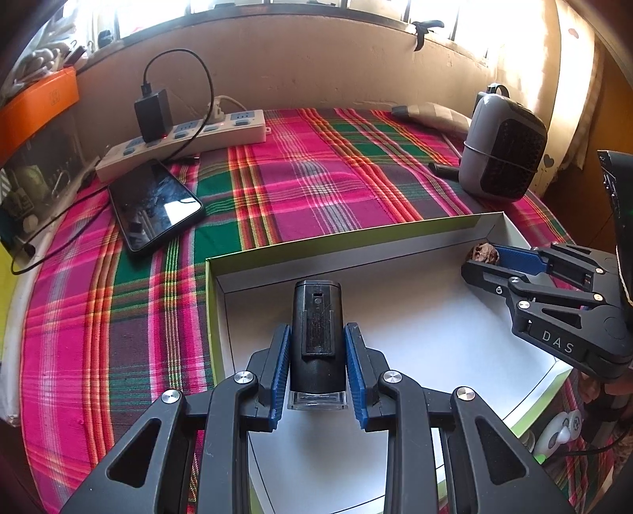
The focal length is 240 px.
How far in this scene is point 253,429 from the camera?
66 mm

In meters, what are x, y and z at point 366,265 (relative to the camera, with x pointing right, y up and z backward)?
(0.034, 0.002, -0.165)

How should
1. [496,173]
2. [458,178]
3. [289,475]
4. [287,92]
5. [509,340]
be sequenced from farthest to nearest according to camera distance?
[287,92] → [458,178] → [496,173] → [509,340] → [289,475]

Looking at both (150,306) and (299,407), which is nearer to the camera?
(299,407)

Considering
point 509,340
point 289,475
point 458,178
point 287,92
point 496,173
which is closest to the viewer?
point 289,475

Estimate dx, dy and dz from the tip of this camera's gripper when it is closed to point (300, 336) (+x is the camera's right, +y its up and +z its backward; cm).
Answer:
(-0.7, 0.3, 2.0)

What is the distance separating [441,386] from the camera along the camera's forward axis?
0.12 m

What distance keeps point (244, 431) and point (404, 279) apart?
136mm

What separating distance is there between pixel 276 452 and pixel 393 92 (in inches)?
23.32

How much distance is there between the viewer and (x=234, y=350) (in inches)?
4.91

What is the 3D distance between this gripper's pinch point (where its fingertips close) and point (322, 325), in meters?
0.02

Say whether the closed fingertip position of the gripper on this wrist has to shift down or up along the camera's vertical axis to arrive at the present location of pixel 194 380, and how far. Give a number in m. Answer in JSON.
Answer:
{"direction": "down", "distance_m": 0.027}

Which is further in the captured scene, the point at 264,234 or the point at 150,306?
the point at 264,234

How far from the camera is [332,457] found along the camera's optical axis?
94 mm

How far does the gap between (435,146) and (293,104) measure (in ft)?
0.89

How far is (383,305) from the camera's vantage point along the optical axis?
148 millimetres

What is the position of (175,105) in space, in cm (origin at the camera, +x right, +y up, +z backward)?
(-25.3, 29.4, -31.0)

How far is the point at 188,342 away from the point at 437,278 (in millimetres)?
173

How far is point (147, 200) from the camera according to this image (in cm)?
18.6

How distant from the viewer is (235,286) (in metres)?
0.14

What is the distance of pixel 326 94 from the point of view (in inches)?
15.20

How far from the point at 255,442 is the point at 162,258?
14.3cm

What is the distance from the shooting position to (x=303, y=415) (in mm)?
107

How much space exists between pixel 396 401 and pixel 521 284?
0.11 metres

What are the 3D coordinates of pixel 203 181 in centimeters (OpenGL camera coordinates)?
(-11.5, 8.9, -21.8)

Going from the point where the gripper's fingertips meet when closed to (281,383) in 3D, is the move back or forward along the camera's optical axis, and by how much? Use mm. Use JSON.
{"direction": "back", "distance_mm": 45}

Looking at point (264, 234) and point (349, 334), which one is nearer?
point (349, 334)
